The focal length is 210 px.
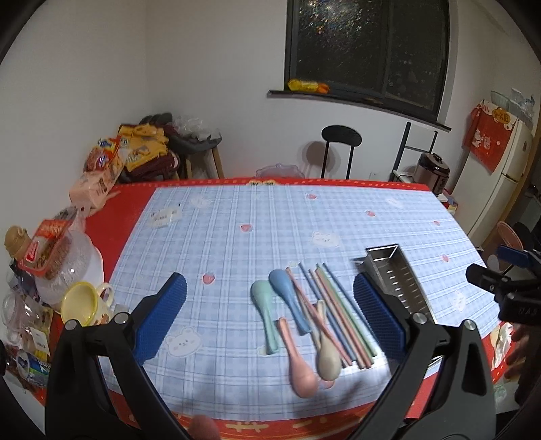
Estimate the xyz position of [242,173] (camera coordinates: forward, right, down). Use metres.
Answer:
(1.436, -0.196, -0.310)

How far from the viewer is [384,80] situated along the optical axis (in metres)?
1.108

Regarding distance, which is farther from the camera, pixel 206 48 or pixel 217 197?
pixel 206 48

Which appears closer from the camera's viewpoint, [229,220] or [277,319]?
[277,319]

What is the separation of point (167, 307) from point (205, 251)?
0.369m

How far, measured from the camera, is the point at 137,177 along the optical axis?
69.8 centimetres

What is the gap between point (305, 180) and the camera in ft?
2.226

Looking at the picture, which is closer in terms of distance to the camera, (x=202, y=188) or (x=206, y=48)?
(x=202, y=188)

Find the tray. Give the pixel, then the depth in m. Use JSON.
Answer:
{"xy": [396, 274], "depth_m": 0.400}

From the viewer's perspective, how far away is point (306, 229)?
19.82 inches

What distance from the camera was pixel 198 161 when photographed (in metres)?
1.324

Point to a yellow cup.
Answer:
[83,303]

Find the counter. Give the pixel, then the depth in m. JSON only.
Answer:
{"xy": [271, 217], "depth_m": 0.535}

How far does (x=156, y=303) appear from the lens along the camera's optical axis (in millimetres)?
78

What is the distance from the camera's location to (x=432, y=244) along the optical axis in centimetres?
46.7

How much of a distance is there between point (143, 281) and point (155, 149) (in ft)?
2.107

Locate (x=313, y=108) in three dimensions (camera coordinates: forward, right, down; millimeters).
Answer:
(1173, 275, -687)

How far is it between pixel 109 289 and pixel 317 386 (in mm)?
409

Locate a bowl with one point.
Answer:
(73, 271)

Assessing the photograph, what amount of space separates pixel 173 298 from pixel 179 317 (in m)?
0.291

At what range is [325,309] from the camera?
34.6cm
